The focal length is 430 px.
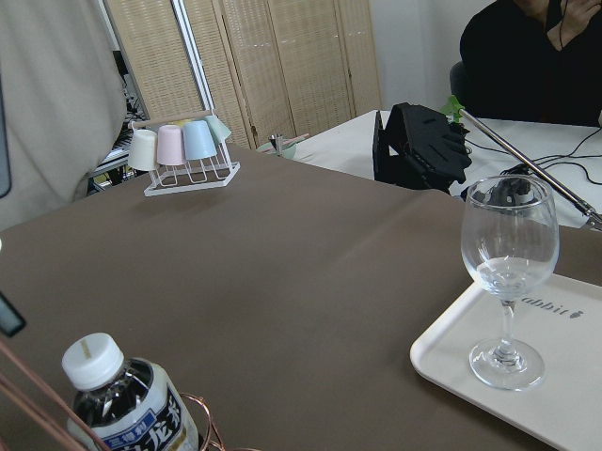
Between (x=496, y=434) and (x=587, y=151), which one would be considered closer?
(x=496, y=434)

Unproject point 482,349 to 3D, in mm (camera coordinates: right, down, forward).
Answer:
(192, 134, 464)

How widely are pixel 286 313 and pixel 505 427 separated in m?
0.29

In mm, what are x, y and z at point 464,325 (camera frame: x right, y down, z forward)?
(187, 117, 502)

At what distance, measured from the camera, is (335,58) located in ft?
7.62

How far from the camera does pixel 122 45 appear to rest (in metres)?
1.65

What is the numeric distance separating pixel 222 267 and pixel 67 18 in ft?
4.64

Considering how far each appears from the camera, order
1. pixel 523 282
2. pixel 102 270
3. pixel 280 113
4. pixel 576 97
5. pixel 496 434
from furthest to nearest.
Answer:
pixel 280 113, pixel 576 97, pixel 102 270, pixel 496 434, pixel 523 282

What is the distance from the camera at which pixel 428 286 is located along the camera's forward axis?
579 mm

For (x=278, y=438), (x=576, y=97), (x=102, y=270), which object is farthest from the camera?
(x=576, y=97)

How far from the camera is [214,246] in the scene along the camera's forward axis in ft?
2.64

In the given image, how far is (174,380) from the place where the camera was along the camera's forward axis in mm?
525

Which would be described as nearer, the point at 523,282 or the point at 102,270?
the point at 523,282

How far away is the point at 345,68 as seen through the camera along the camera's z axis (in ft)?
7.82

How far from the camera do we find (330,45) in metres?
2.28

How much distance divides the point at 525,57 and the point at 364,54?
123.1 centimetres

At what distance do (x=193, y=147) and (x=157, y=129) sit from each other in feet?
0.41

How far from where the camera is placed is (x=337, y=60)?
2.33 meters

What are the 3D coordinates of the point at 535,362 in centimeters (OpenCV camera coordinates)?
(23.4, 13.9, 43.5)

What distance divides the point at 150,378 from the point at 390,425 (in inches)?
9.66

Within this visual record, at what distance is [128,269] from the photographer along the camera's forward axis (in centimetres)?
79.9

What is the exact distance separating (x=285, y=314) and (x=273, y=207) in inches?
13.87

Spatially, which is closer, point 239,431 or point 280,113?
point 239,431
